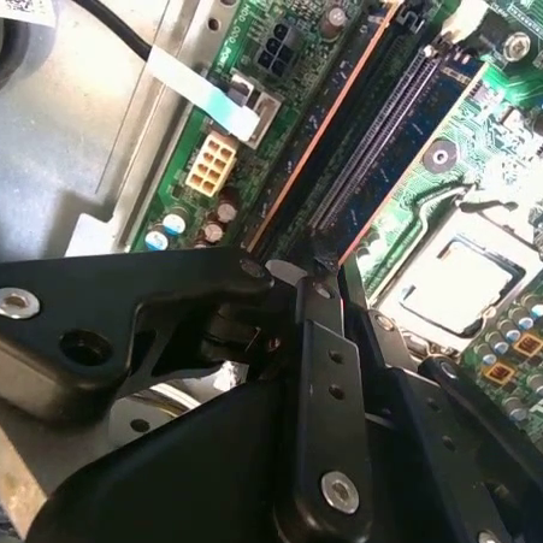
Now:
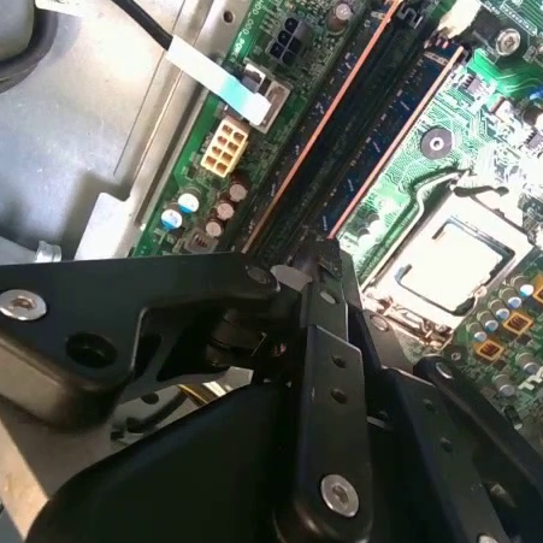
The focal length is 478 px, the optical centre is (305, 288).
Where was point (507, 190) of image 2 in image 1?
[517, 205]
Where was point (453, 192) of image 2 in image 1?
[458, 207]
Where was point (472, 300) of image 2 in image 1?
[480, 321]
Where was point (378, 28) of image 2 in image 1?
[376, 33]
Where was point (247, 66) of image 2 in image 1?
[234, 77]
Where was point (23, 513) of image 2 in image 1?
on the gripper
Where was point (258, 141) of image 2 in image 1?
[248, 157]
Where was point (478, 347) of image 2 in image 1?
[487, 370]
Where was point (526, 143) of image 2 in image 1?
[537, 155]
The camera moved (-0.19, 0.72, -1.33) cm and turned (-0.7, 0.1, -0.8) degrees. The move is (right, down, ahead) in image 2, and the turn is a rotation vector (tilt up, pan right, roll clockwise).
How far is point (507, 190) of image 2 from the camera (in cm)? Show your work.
In image 1: (517, 205)
Lens distortion: small
With the camera's turn undone = (517, 205) rotated by (0.7, -0.1, 0.8) degrees = (518, 202)
Parallax in y = 202 - 190 = 12 px
Pixels from centre = 202 - 288 = -86 px
Depth = (focal length * move down - pixels from centre * move ahead) / parallax = (478 * 0.72 - (-86) * (-1.33)) / 12 = (344.16 - 114.38) / 12 = 229.78 / 12 = 19.1 cm
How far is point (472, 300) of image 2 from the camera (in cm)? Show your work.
In image 1: (480, 321)
Lens distortion: small
With the camera's turn undone = (480, 321) rotated by (0.7, -0.1, 0.8) degrees = (478, 318)
Parallax in y = 318 - 300 = 18 px
Pixels from centre = 318 - 288 = 30 px
Depth = (focal length * move down - pixels from centre * move ahead) / parallax = (478 * 0.72 - 30 * (-1.33)) / 18 = (344.16 - (-39.9)) / 18 = 384.06 / 18 = 21.3 cm
